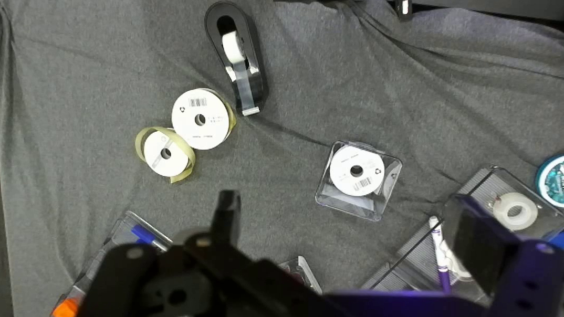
Guess the length of the black tape dispenser. Answer in mm. Number only.
=> 157
Is the black tape dispenser small enough across to fit a 39 millimetres opening?
=> no
Please compute the straight-line distance between the black tape dispenser at column 229, row 25 and the small spool at column 511, row 200. Answer in mm. Number only.
=> 495
